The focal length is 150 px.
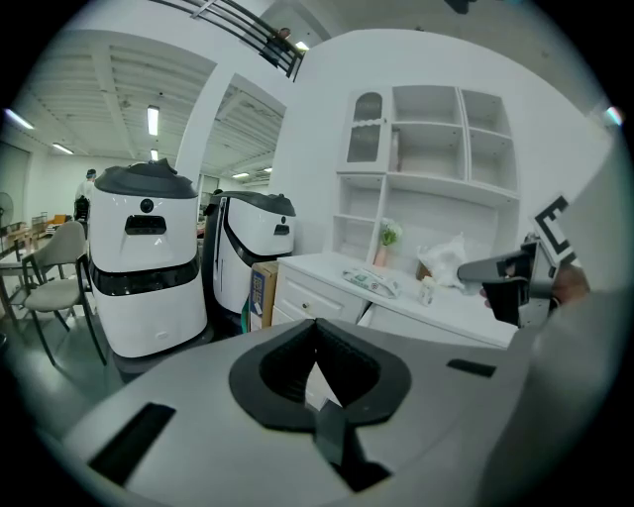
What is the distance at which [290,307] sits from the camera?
2.015 ft

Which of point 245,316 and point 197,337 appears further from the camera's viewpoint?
point 245,316

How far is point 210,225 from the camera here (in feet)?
3.247

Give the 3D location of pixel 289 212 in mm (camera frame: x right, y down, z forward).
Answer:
(-192, -286, 1101)

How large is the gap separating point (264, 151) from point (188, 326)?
4032 mm

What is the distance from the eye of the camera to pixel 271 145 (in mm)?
2970

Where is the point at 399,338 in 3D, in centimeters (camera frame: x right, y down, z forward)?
(5.0, 5.2, 7.4)

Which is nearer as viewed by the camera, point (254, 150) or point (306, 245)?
point (306, 245)

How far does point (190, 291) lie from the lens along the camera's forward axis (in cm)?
60.0

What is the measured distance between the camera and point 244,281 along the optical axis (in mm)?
883

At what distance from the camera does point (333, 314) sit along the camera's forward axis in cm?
49.4

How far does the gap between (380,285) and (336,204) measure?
1.998 ft

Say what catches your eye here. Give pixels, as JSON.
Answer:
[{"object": "tissue", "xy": [450, 255]}]

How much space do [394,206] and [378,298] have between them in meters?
0.723

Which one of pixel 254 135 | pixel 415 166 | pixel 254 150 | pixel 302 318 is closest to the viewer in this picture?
pixel 302 318

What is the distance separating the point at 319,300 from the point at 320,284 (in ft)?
0.202

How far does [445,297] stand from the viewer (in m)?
0.472

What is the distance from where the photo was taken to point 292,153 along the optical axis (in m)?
1.390
